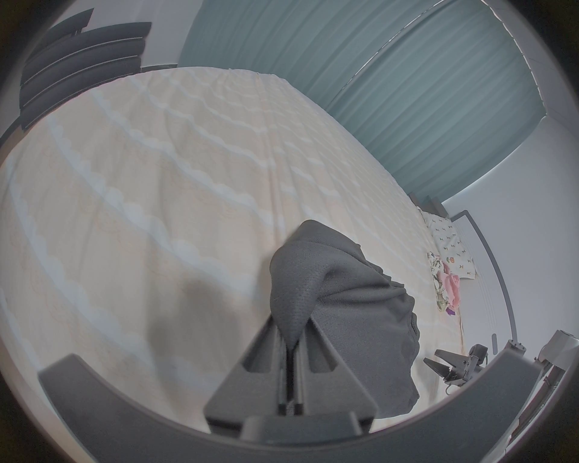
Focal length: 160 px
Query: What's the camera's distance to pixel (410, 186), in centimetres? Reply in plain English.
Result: In this image, the depth of pixel (410, 186) is roughly 141.0cm.
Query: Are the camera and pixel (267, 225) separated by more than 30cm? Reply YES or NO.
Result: NO
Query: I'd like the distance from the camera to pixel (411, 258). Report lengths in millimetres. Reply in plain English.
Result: From the lens, pixel (411, 258) is about 414mm away.
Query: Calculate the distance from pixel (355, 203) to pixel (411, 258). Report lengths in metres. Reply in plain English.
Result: The direct distance between pixel (355, 203) and pixel (411, 258) works out to 0.300m.
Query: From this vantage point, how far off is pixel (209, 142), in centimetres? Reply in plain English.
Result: From the viewpoint of this photo, pixel (209, 142) is 16.9cm away.
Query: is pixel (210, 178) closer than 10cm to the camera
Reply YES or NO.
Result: NO
